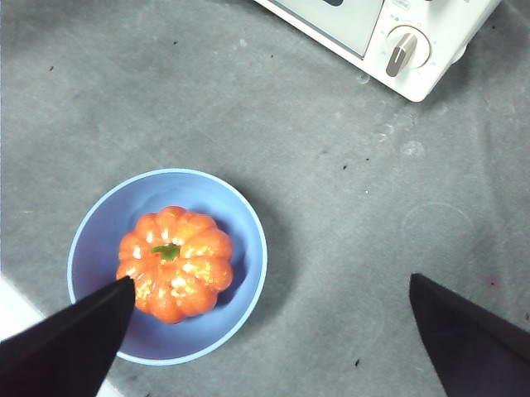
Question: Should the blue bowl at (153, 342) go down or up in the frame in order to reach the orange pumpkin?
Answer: up

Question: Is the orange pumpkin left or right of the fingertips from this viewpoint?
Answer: left

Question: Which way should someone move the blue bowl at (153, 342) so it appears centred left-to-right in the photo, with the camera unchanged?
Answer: right

